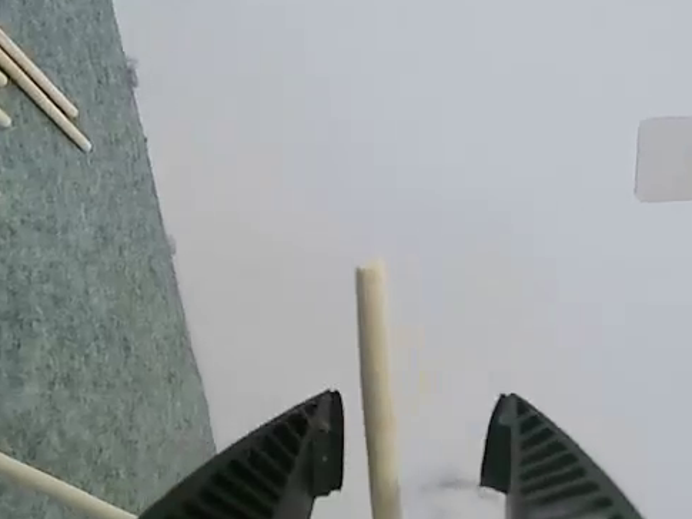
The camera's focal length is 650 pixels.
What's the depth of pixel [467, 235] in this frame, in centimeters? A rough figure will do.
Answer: 40 cm.
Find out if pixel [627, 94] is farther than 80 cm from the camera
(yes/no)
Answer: No.
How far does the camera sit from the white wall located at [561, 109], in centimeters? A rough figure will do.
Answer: 38 cm.
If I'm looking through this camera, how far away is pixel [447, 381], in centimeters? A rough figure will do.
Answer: 42 cm.
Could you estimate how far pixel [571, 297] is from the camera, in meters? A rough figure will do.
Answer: 0.40 m.
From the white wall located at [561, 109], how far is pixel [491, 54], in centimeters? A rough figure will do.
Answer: 5 cm.
